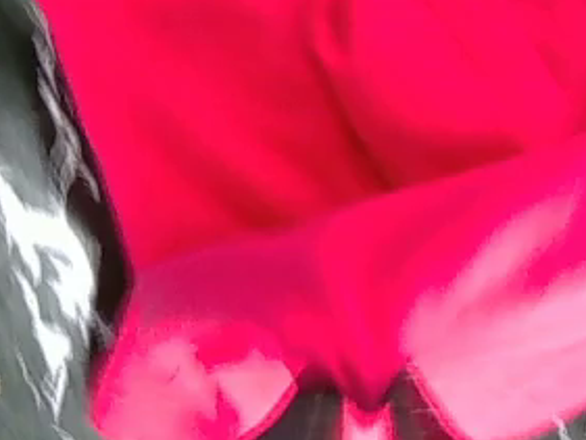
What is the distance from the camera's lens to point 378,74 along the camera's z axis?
240 mm

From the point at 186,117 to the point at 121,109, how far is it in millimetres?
18

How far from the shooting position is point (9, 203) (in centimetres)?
22.8

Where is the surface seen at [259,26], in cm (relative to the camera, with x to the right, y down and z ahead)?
(-0.9, -5.4, 23.3)

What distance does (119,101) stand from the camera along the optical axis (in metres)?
0.227

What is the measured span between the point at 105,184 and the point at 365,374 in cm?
13.0

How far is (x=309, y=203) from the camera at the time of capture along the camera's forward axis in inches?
9.78

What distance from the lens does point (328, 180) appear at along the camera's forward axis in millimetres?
251

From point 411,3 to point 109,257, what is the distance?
0.380 feet

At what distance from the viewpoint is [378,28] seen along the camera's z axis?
237 mm

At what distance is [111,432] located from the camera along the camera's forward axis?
0.879ft

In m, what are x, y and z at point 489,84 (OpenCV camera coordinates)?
(0.061, -0.042, 0.252)

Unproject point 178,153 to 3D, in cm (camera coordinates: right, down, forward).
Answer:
(-3.2, -1.9, 23.6)

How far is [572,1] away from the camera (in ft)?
0.847

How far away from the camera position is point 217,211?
0.243m

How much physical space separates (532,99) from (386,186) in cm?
5.6

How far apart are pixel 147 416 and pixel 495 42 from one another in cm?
16.1

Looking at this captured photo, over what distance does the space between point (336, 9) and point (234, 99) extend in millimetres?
39
